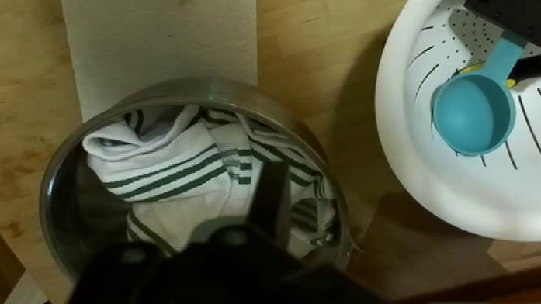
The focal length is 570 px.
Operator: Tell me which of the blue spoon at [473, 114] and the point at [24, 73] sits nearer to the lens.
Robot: The blue spoon at [473, 114].
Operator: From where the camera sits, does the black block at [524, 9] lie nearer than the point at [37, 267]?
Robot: Yes.
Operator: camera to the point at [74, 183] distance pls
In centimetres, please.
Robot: Roughly 52.3 cm.
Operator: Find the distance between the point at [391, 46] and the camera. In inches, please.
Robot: Roughly 15.1 in.
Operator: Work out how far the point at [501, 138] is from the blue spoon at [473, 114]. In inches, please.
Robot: Roughly 1.3 in.
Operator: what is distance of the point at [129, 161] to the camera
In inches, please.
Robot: Roughly 19.6 in.
